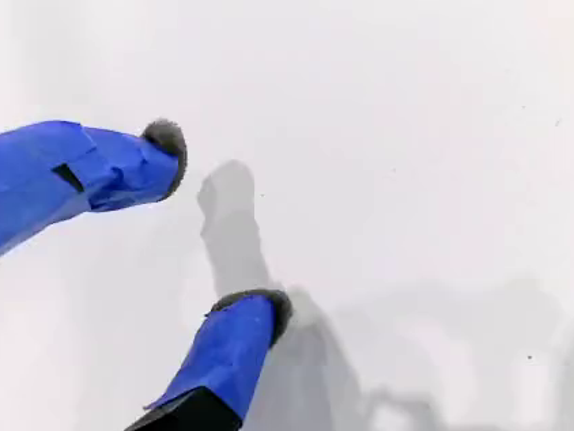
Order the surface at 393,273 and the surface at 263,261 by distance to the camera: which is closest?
the surface at 393,273

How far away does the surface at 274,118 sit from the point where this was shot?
roughly 16.6 cm

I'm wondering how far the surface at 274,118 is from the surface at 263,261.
roughly 3.9 cm

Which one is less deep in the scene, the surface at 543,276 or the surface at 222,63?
the surface at 543,276

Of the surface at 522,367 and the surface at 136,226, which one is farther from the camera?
the surface at 136,226

